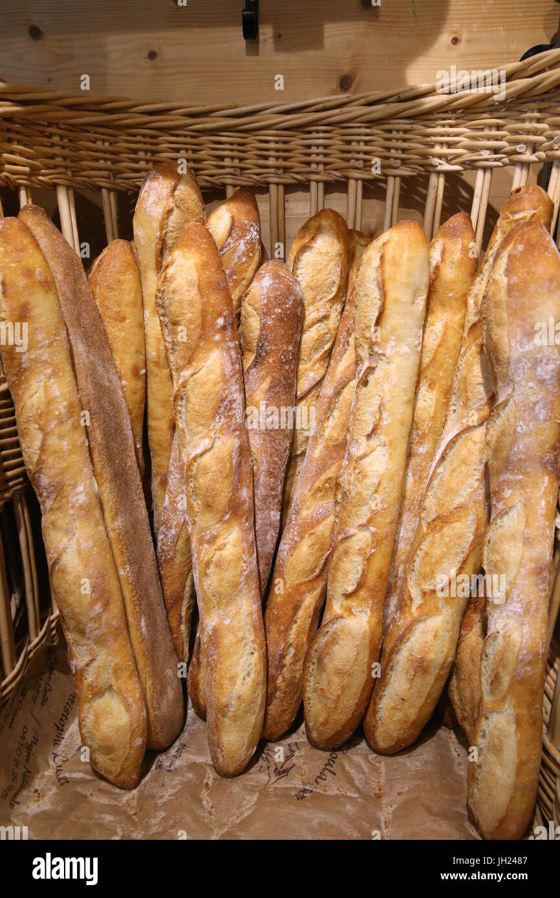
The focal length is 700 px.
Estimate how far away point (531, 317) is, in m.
0.53
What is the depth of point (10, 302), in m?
0.55
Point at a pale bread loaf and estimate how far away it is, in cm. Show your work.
Location: (215, 493)
Opposite edges: (193, 223), (242, 767)
Apparent span = sqrt((242 - 193)^2 + (767 - 223)^2) = 546 px
Real span: about 46.9 cm
Distance = focal length * real span / apparent span = 700 * 46.9 / 546 = 60.1 cm
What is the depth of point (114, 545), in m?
0.60
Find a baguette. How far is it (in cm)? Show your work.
Location: (445, 533)
Opposite edges: (396, 749), (526, 188)
Apparent span = sqrt((526 - 396)^2 + (749 - 188)^2) = 576 px
Real span: about 49.0 cm
Distance = focal length * real span / apparent span = 700 * 49.0 / 576 = 59.5 cm
